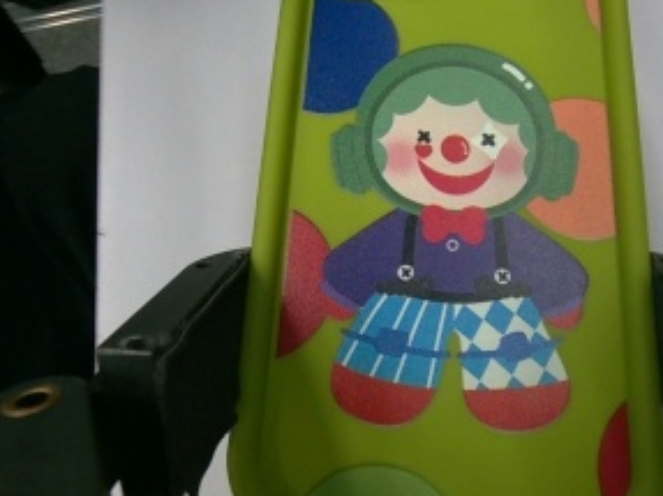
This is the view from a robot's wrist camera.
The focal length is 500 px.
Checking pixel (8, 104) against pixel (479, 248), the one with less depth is pixel (479, 248).
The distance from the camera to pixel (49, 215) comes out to 30.7 centimeters.
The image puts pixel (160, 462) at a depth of 6.4 centimeters.
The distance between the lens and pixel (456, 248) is 8.1 centimeters.
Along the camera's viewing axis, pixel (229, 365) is 7.8 centimeters out.
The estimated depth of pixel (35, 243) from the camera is 30.5 centimeters.
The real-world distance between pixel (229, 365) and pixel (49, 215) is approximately 27.3 centimeters.
